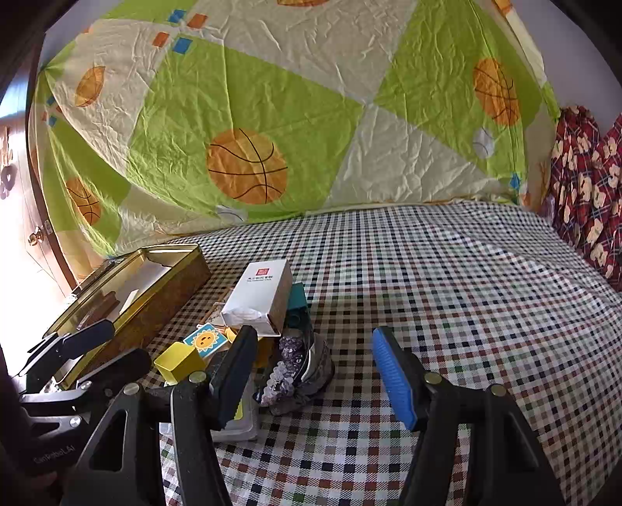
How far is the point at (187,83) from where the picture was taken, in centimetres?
30.6 centimetres
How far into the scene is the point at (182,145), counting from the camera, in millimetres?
374 millimetres
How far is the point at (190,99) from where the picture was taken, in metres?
0.324 metres
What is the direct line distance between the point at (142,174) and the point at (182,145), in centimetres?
13.2 centimetres
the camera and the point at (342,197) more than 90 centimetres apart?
No
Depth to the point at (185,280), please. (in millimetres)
290 millimetres
